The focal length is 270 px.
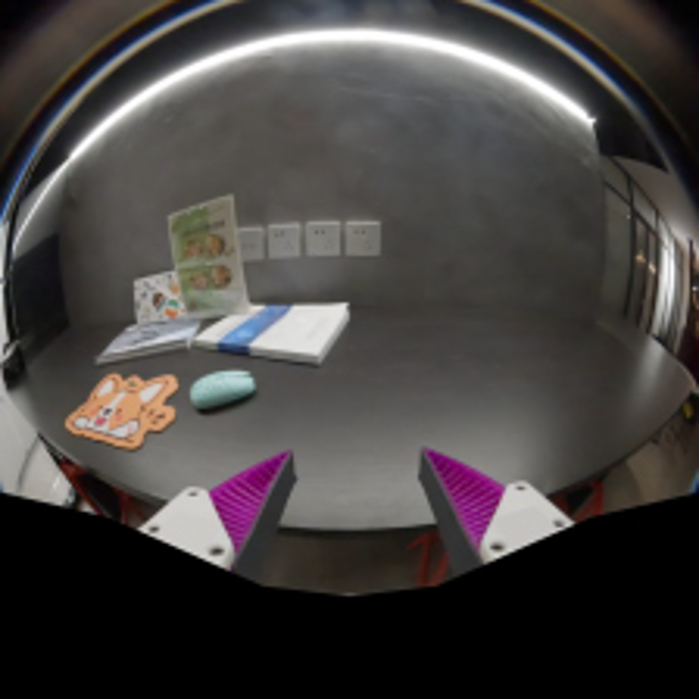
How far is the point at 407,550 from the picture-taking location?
898 mm

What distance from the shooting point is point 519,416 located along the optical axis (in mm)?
336

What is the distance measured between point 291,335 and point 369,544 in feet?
3.19

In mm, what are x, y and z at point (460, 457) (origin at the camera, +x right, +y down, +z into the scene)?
(129, 127, 284)

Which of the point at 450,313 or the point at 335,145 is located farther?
the point at 450,313

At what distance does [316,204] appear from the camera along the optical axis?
62.6 centimetres

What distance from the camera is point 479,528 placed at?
7.2cm

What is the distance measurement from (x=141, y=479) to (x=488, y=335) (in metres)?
0.71

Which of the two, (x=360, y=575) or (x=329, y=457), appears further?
(x=360, y=575)

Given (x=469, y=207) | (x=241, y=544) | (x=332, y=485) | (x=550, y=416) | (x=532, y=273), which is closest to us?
(x=241, y=544)

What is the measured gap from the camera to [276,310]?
2.164ft

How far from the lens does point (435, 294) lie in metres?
0.73

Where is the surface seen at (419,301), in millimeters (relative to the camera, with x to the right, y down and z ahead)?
(195, -133, 740)

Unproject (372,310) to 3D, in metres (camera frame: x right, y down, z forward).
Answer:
(0.062, -0.103, 0.732)

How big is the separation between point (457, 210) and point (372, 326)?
396mm

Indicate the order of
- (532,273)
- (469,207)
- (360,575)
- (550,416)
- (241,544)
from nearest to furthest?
(241,544), (550,416), (469,207), (532,273), (360,575)

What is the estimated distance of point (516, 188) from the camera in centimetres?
58.1

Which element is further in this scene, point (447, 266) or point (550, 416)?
point (447, 266)

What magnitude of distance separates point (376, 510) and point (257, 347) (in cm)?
37.0

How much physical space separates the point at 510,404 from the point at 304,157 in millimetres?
712

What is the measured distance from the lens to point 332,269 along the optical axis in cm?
70.3

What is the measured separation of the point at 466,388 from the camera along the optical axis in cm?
40.8

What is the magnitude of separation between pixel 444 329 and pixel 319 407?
379 millimetres
